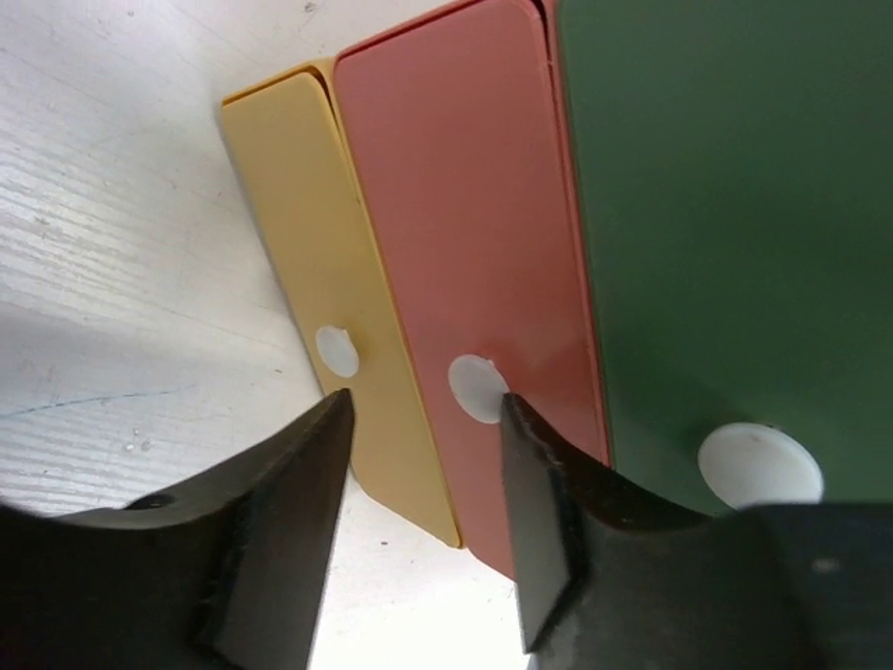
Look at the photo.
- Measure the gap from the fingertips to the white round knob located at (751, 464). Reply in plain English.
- Measured from the fingertips, the white round knob located at (751, 464) is 0.079m away.
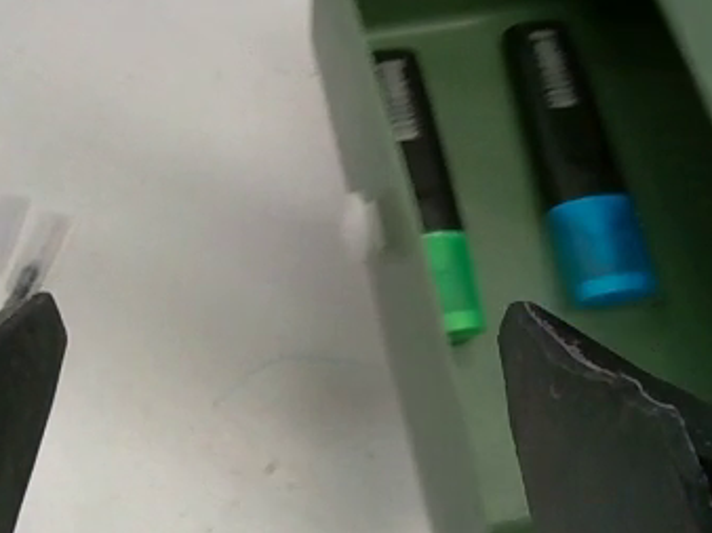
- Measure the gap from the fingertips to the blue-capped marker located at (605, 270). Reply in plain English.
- Measured from the fingertips, the blue-capped marker located at (605, 270) is 0.144m away.
